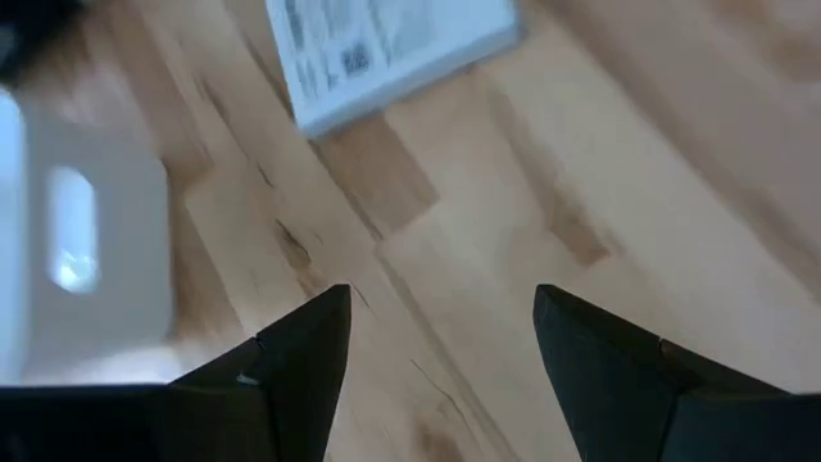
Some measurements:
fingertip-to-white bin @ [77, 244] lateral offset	0.18 m to the left
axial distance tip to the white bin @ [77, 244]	0.09 m
